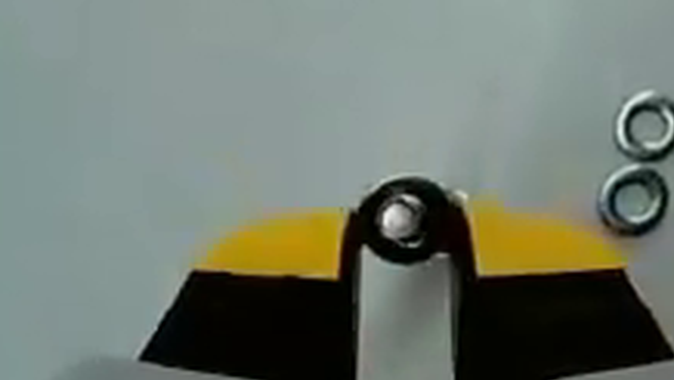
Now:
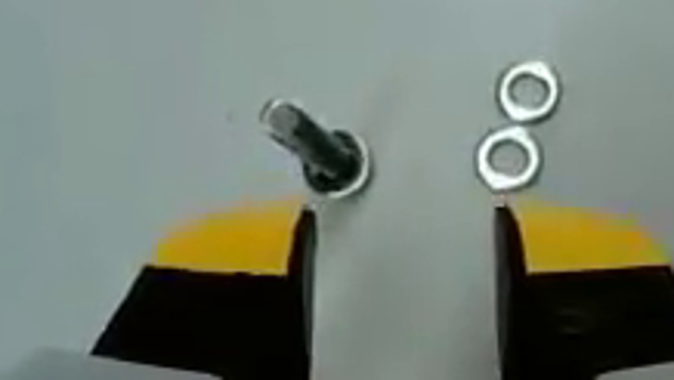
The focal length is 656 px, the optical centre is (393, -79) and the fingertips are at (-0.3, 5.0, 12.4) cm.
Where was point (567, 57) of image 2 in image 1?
[640, 59]
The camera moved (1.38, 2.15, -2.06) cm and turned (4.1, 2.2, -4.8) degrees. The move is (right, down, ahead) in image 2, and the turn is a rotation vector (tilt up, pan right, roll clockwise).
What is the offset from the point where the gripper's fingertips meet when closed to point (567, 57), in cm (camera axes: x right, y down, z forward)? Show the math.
Same point in image 1: (640, 59)
Lens distortion: too large to triangulate
Depth by eye ≈ 19.2 cm
Right of the camera ≈ 5.3 cm
Down from the camera ≈ 4.1 cm
Offset = (right, down, depth) − fingertips = (5.3, 4.1, 19.2) − (-0.3, 5.0, 12.4) = (5.6, -0.9, 6.8) cm
Would closing now pinch that exact spot? no
